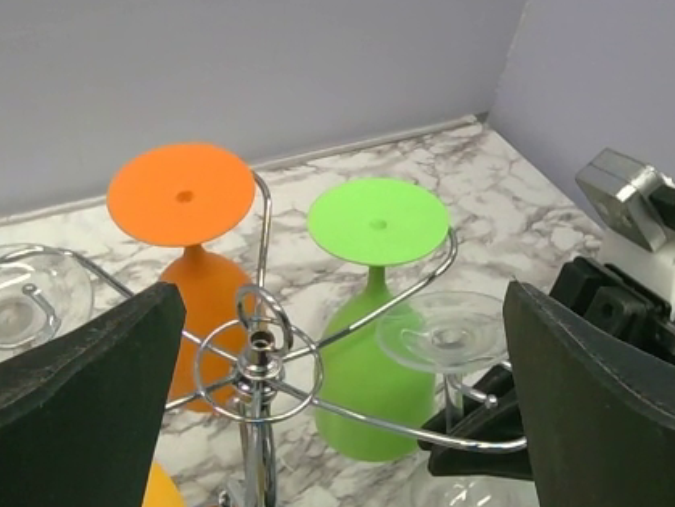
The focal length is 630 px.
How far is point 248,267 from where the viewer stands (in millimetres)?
753

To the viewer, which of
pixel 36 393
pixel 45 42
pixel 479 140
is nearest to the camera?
pixel 36 393

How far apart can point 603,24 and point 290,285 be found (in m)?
0.565

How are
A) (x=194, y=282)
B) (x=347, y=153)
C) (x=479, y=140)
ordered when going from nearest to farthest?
1. (x=194, y=282)
2. (x=347, y=153)
3. (x=479, y=140)

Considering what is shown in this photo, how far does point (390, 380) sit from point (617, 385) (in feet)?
0.988

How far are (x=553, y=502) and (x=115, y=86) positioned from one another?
698mm

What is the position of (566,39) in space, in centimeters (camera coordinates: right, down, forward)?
(34.2, -32.0, 90.8)

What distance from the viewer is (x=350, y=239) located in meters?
0.328

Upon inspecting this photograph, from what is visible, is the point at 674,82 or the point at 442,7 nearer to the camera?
the point at 674,82

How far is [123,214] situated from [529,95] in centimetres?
83.6

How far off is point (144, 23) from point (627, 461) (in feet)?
2.271

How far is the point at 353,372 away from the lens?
38.0cm

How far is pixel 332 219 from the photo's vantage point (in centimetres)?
33.9

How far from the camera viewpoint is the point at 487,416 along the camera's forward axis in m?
0.301

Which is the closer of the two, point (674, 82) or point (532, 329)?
point (532, 329)

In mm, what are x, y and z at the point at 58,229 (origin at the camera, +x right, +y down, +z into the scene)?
(-325, -29, 754)

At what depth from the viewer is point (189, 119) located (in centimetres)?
79.0

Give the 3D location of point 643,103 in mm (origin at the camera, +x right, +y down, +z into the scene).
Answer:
(419, -205, 828)

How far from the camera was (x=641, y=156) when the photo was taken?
85.4 centimetres

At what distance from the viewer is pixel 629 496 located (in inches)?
3.15

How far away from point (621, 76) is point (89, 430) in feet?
2.963

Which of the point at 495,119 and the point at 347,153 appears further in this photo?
the point at 495,119

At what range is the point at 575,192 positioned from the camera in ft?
3.155
